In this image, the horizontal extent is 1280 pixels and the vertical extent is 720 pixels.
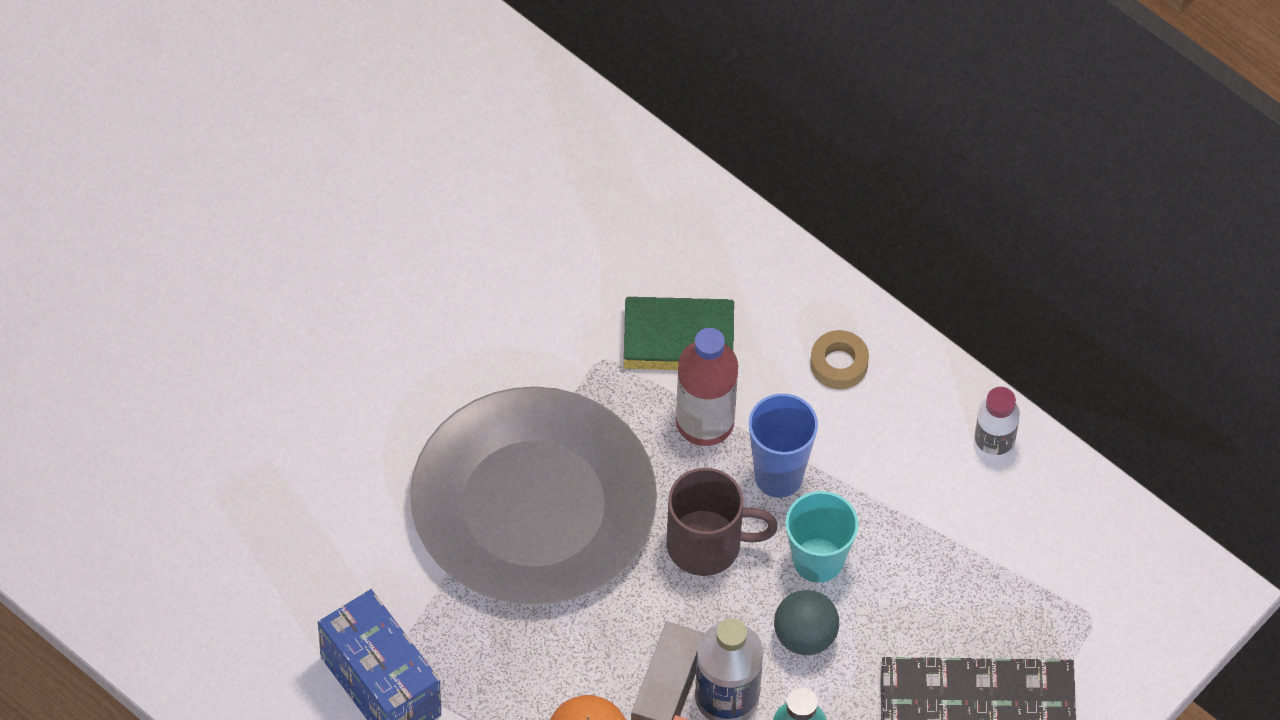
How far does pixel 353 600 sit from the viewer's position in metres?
5.240

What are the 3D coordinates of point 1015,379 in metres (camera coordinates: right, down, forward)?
(0.420, 0.022, 5.831)

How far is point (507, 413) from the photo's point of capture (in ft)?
17.796

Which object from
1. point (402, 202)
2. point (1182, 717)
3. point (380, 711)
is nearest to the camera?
point (380, 711)

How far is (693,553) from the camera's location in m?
5.312

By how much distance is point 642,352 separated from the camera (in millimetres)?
5450

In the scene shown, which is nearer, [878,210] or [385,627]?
[385,627]

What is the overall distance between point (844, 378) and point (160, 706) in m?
0.793

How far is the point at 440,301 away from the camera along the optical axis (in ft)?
18.069

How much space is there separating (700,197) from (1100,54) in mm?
561

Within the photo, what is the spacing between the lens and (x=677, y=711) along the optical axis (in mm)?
5241

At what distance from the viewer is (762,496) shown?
17.712ft

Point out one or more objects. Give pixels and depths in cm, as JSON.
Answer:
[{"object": "ball", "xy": [806, 622], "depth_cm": 525.8}]

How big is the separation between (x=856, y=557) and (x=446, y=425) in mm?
447

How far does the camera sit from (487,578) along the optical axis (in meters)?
5.330

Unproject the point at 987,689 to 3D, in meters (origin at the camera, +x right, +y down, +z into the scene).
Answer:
(0.350, 0.332, 5.253)

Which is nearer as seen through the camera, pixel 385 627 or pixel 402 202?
pixel 385 627

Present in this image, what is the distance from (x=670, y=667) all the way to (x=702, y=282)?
48.4cm
